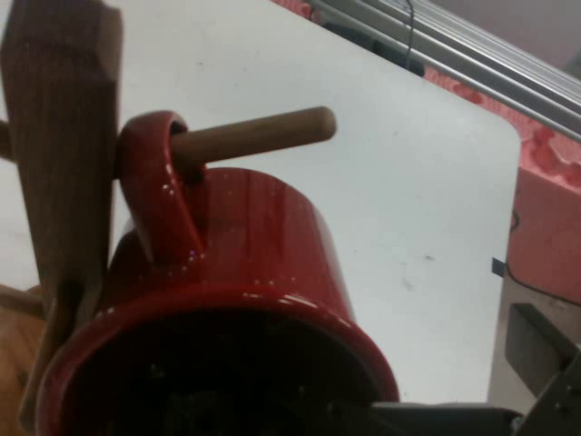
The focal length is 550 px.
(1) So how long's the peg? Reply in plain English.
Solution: About 4.4cm, I think.
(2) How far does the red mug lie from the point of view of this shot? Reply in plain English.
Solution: Estimated at 14.1cm.
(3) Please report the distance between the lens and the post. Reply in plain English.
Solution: Close to 12.6cm.
